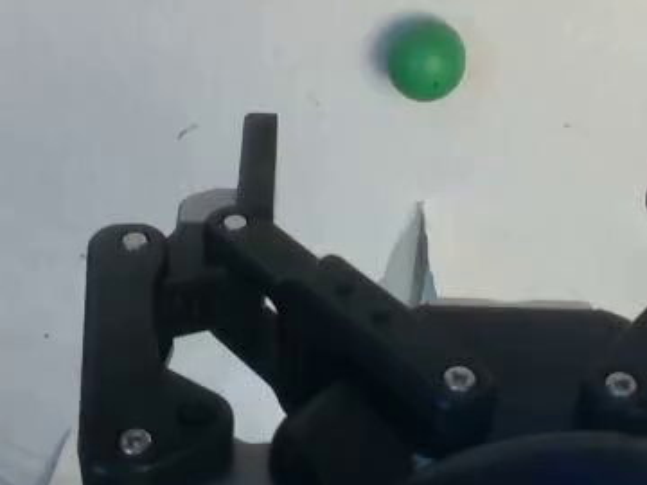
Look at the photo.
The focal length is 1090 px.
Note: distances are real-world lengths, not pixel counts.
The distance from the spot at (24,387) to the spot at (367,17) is 40.0 centimetres.
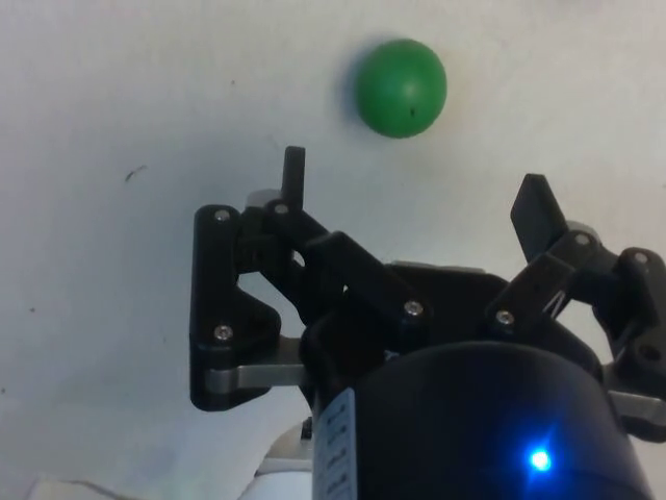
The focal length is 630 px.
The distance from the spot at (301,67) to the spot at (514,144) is 11.9 centimetres.
